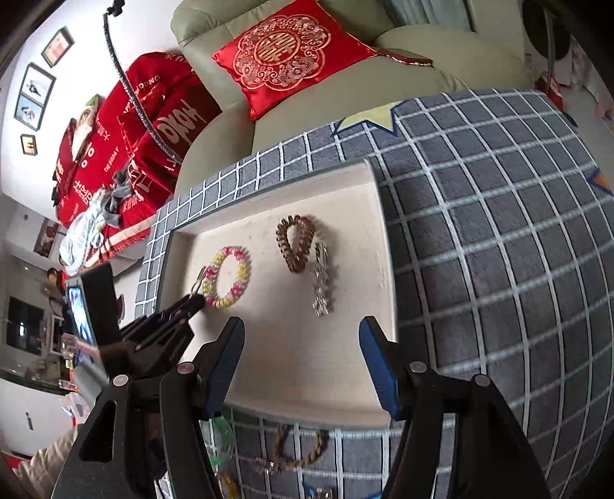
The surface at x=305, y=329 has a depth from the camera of 20 cm.
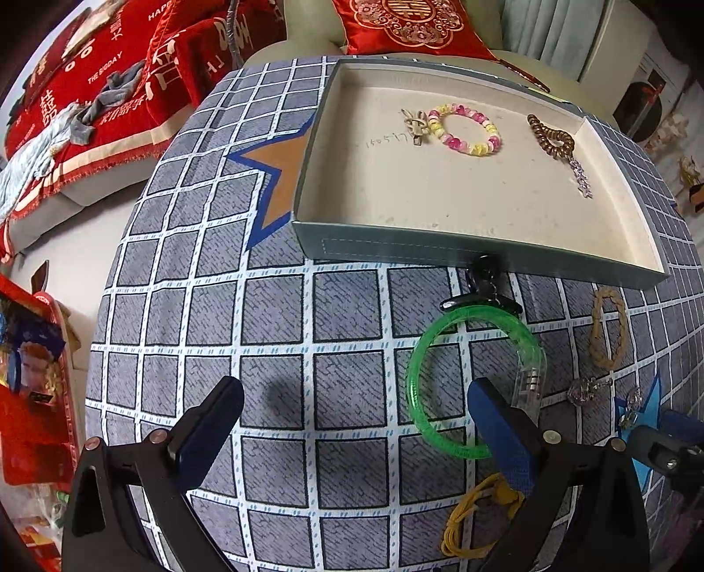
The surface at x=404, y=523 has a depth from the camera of 10 cm.
